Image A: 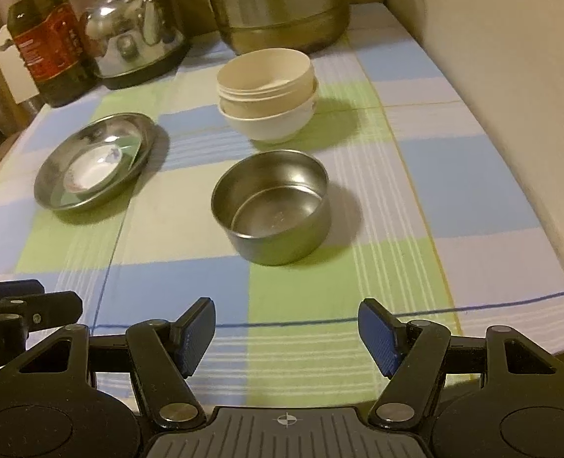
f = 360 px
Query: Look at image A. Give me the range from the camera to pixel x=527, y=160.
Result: 33.2 centimeters
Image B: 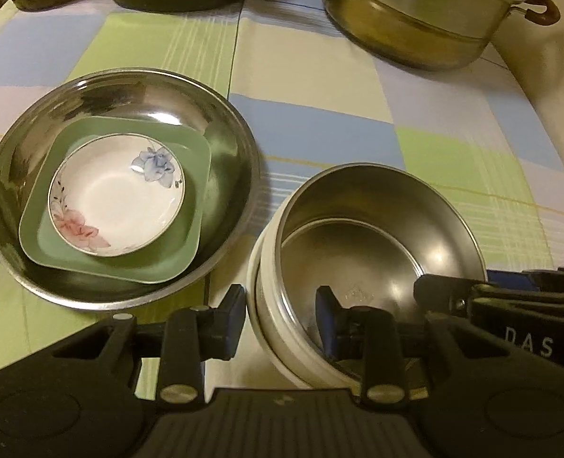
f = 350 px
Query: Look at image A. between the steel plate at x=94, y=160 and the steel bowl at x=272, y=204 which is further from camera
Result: the steel plate
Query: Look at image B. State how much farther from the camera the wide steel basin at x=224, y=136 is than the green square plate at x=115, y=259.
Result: 4.4 centimeters
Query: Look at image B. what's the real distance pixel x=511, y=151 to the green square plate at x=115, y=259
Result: 44.5 centimeters
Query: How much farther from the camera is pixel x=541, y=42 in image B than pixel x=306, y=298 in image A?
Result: 8.5 centimeters
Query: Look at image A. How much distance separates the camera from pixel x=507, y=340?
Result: 7.7 centimeters
